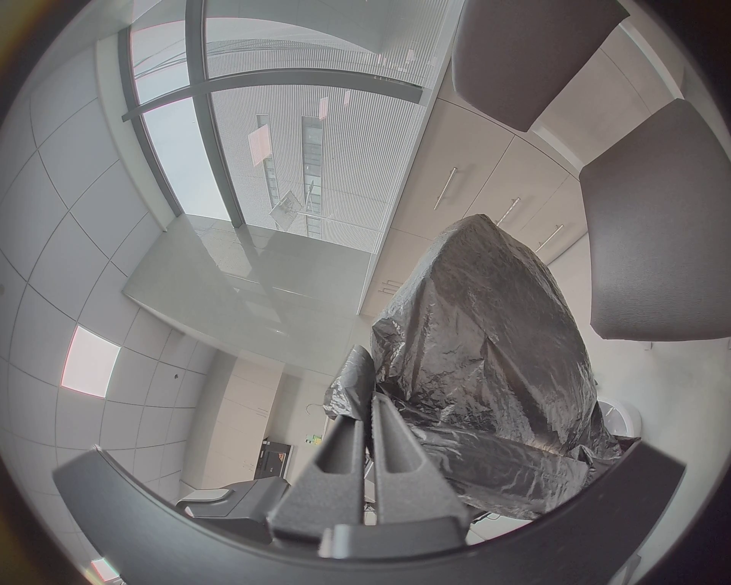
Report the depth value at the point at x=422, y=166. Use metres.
0.488 m
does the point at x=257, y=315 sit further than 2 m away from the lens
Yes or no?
no
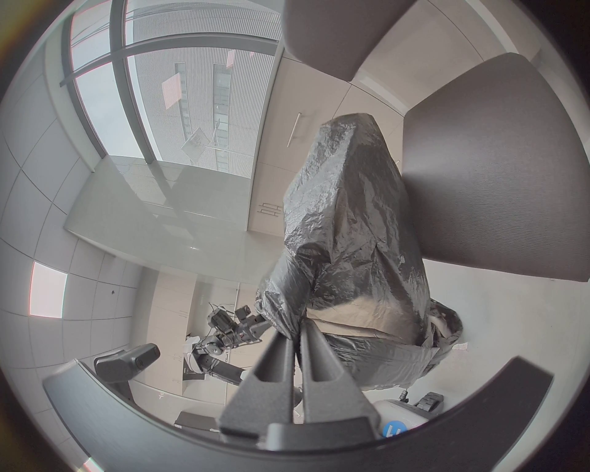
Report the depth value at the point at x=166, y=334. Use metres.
1.763 m
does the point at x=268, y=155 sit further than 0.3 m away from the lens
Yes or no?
yes
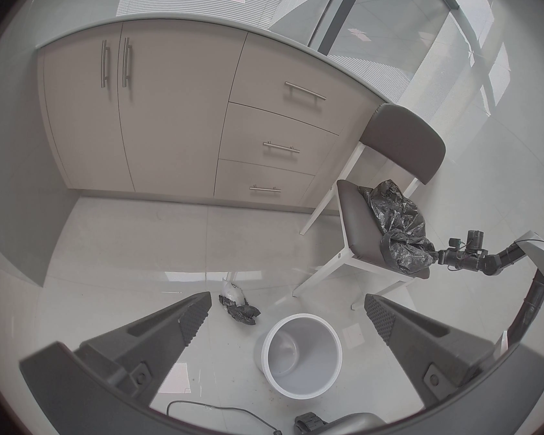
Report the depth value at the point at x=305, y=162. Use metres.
0.710 m
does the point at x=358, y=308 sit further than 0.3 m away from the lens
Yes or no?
yes
